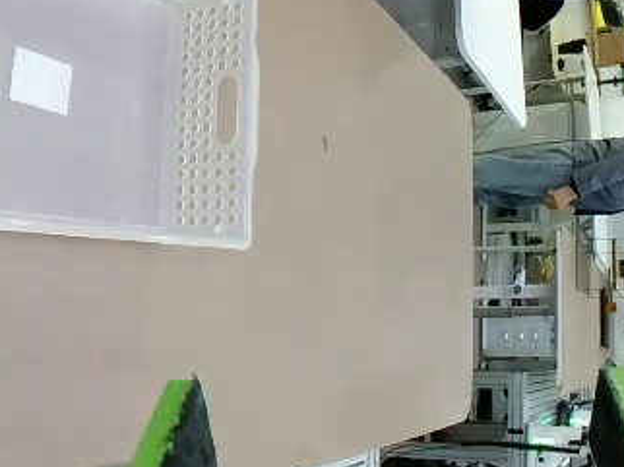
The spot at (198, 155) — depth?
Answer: 53.1 cm.
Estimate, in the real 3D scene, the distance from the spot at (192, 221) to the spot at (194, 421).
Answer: 39.6 cm.
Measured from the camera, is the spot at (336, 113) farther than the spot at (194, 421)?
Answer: Yes.
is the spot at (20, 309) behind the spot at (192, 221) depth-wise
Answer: No.
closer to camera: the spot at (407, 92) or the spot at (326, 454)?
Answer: The spot at (326, 454).
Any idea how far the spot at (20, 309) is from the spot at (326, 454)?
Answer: 42.3 cm.
